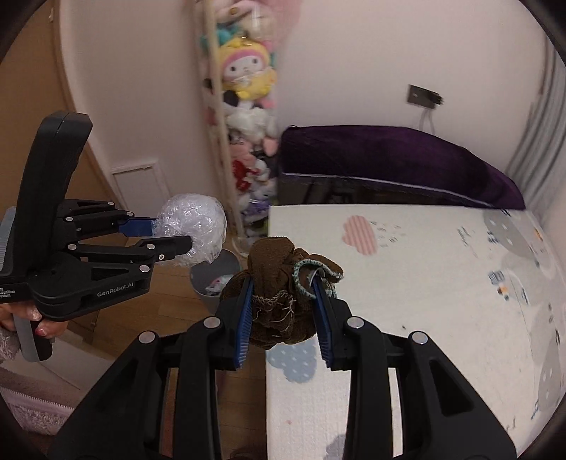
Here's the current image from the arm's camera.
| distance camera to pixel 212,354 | 65 millimeters |
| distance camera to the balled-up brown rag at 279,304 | 111 millimeters |
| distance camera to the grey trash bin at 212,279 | 1036 millimeters |
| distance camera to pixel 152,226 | 178 millimeters |
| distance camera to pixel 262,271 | 115 millimeters |
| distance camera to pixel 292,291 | 110 millimeters |
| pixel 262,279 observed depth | 113 millimeters |
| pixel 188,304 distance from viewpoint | 1006 millimeters |
